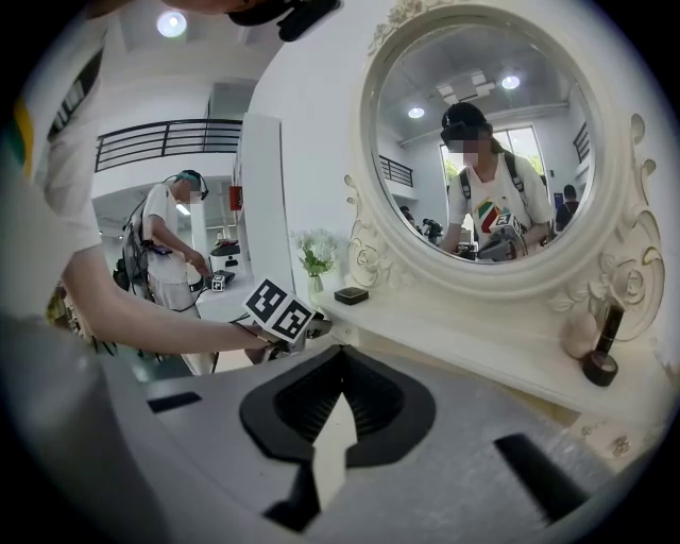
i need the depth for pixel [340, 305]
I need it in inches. Approximately 14.3 inches.
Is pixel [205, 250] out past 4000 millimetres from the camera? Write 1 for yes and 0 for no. 0
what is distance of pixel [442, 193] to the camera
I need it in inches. Its depth is about 10.7 inches.
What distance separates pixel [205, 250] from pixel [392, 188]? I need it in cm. Roughly 320.4 centimetres in a straight line.
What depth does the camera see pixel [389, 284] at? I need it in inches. That's 14.5 inches.
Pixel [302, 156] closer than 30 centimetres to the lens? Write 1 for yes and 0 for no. 0
